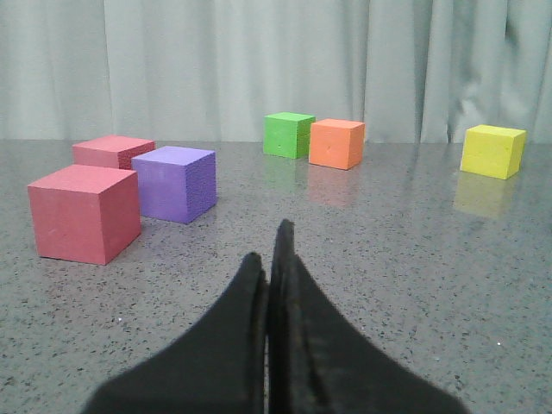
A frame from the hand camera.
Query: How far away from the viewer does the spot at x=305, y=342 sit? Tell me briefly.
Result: Seen from the camera, the spot at x=305, y=342 lies at a depth of 7.5 cm.
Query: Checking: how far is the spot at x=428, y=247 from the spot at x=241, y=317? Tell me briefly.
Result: Measured in 3D, the distance from the spot at x=428, y=247 to the spot at x=241, y=317 is 32.4 cm.
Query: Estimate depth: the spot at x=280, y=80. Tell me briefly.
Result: The spot at x=280, y=80 appears at a camera distance of 73.2 cm.
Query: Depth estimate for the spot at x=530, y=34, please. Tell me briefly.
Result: Along the camera's viewing axis, the spot at x=530, y=34 is 74.0 cm out.
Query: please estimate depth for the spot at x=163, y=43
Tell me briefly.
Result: Looking through the camera, the spot at x=163, y=43 is about 69.8 cm away.
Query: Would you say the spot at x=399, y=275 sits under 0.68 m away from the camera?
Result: Yes
